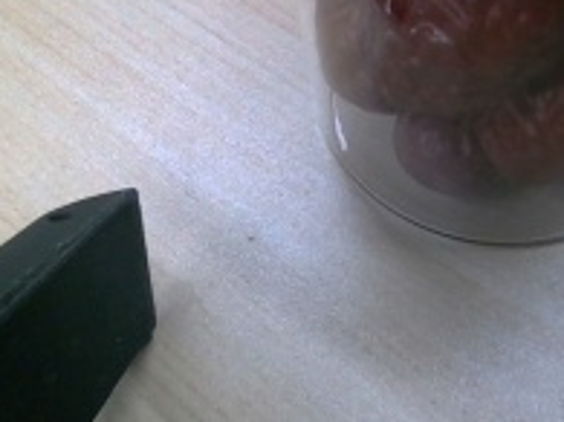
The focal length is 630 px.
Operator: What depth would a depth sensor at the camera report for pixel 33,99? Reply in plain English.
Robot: Maybe 12.5cm.
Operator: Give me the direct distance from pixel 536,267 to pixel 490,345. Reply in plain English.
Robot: ~1.5cm
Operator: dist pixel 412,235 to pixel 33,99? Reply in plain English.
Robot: I get 7.5cm.
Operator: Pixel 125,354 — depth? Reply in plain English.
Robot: Around 8.3cm.
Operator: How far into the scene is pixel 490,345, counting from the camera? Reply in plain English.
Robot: Looks like 9.2cm.
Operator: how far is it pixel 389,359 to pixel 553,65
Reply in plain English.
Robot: Straight line: 5.3cm.
